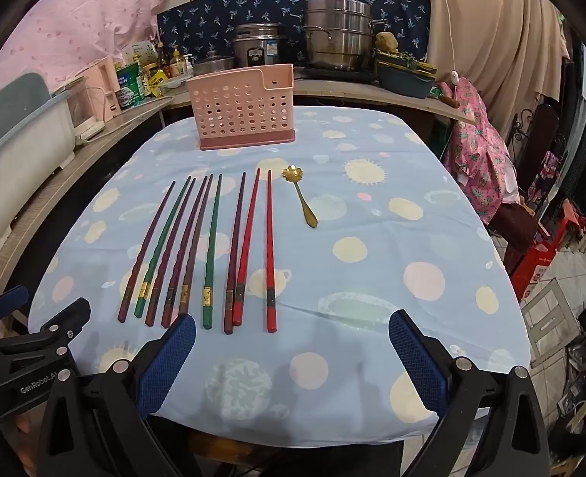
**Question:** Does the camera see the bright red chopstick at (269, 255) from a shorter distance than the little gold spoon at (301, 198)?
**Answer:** yes

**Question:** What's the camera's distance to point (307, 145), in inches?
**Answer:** 15.8 inches

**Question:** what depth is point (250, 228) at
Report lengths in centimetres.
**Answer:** 26.5 centimetres

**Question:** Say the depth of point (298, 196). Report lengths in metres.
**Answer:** 0.302 metres

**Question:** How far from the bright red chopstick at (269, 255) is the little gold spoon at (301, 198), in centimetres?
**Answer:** 9.9 centimetres

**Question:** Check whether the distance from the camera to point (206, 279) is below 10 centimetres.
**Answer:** no

